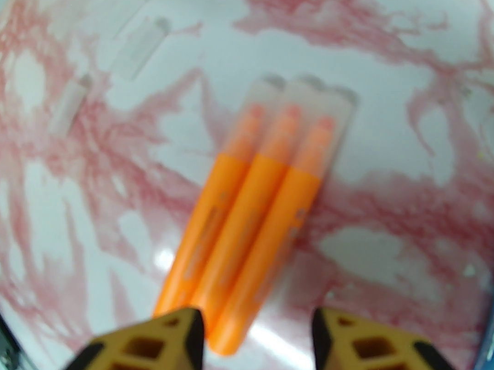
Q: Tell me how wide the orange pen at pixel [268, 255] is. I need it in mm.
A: approximately 14 mm
